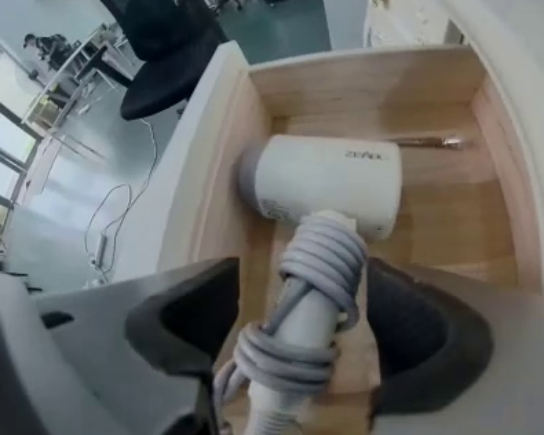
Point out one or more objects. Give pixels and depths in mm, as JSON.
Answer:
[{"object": "thin pin", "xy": [422, 142], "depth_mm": 163}, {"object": "dryer", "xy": [324, 182], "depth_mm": 131}]

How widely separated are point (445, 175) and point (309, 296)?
6.61 inches

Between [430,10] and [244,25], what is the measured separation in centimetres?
228.0

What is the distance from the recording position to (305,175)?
137 mm

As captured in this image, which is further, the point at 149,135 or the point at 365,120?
the point at 149,135

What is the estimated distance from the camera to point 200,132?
14.1 cm

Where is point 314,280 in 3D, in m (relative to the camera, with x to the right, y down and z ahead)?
(0.019, 0.030, 0.099)

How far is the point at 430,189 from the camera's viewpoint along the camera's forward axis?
0.16m

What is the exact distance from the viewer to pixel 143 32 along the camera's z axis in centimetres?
71.3

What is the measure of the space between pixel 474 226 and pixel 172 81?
3.203 ft

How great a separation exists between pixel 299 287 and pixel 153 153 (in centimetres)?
170.2

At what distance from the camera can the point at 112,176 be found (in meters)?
1.61

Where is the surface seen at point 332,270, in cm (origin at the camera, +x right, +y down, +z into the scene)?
(2.9, 2.7, 10.0)

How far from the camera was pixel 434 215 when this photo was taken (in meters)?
0.15

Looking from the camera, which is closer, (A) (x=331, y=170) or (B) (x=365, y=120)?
(A) (x=331, y=170)

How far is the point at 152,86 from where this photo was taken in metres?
0.74

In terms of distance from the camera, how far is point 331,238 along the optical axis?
11.3 centimetres

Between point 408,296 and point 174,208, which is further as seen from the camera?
point 174,208
